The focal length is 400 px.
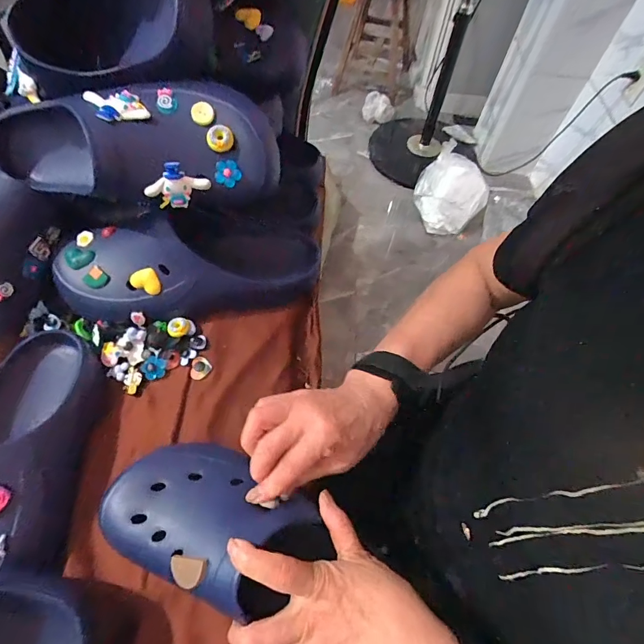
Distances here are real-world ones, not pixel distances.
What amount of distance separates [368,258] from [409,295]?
0.701ft

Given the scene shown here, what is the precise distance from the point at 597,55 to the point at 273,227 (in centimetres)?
139.7

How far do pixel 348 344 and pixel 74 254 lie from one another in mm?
947

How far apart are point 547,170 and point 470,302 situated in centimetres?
137.9

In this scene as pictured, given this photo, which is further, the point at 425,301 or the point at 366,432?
the point at 425,301

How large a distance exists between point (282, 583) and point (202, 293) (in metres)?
0.29

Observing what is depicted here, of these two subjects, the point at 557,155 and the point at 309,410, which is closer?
the point at 309,410

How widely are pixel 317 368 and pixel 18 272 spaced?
34.3 cm

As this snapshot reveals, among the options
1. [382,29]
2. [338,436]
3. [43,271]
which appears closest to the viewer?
[338,436]

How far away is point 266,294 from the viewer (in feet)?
1.58

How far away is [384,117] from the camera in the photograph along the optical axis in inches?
63.07

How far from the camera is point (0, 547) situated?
307 mm

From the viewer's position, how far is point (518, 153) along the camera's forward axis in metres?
1.52

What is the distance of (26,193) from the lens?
16.30 inches

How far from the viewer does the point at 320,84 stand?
5.624ft

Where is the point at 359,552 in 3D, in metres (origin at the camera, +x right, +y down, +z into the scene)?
(0.028, 0.174, 0.303)

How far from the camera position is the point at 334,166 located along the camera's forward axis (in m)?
1.59

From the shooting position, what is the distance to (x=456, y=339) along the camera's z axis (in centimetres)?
40.1

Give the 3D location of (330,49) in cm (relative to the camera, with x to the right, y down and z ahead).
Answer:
(3.4, -114.0, 168.2)

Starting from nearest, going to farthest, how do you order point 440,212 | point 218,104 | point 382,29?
point 218,104 < point 440,212 < point 382,29

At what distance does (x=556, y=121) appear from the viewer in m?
1.41

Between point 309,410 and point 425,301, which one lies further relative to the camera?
point 425,301

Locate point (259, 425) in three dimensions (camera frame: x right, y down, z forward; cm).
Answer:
(-5.2, 8.4, 32.9)
